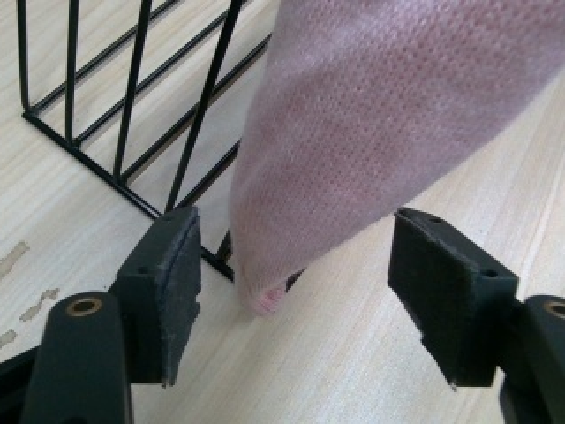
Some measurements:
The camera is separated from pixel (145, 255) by 7.6 cm.
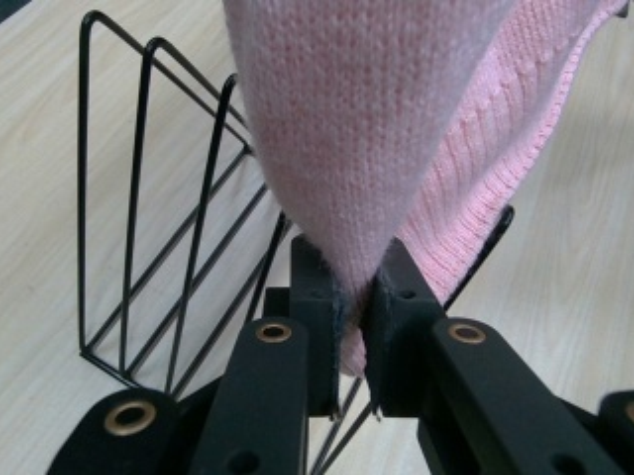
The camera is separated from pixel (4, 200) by 31.0 cm.
